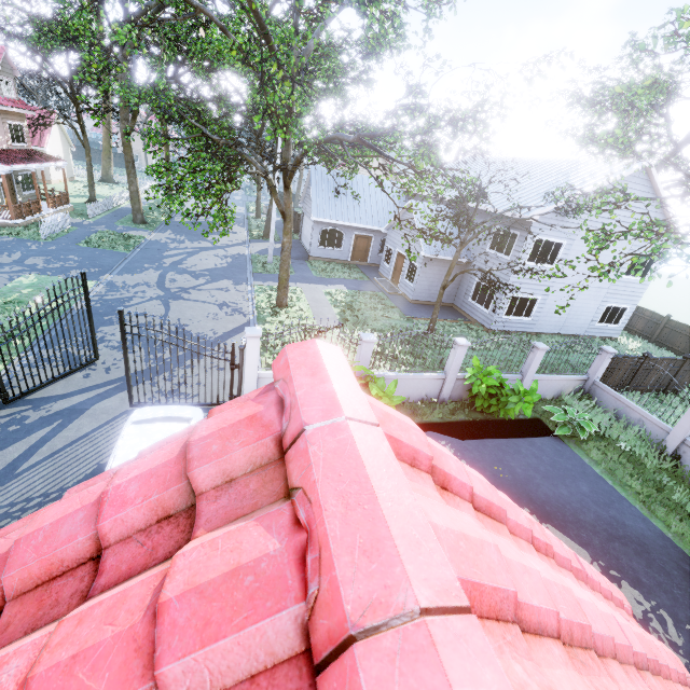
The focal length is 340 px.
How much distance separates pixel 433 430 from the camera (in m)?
10.9

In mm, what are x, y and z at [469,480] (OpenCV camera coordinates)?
(627, 681, 1737)

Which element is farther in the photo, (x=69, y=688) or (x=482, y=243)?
(x=482, y=243)

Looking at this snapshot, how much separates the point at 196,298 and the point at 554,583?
1770 cm

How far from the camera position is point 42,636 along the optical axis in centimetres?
98

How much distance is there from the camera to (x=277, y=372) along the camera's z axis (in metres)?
1.51

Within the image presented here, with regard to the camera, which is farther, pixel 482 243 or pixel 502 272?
pixel 482 243

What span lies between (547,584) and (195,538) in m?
1.36

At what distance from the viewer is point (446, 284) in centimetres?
1608

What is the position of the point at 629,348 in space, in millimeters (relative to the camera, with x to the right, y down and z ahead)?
(17292, 230, 21000)

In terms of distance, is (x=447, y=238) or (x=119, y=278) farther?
(x=119, y=278)

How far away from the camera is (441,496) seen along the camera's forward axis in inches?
58.3

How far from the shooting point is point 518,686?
81 cm

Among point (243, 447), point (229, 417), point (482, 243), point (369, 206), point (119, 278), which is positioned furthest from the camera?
point (369, 206)

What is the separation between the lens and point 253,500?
110 cm

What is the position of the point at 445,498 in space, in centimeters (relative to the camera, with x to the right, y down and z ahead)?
(44, 67, 150)

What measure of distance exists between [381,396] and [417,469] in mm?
7877

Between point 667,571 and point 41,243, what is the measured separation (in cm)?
2915

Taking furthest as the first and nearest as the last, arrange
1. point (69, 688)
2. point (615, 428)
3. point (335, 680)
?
point (615, 428)
point (69, 688)
point (335, 680)

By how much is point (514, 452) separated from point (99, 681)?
11.8 metres

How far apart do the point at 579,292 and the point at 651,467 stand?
37.7 feet

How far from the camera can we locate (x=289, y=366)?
1440mm

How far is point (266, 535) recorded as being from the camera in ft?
2.99
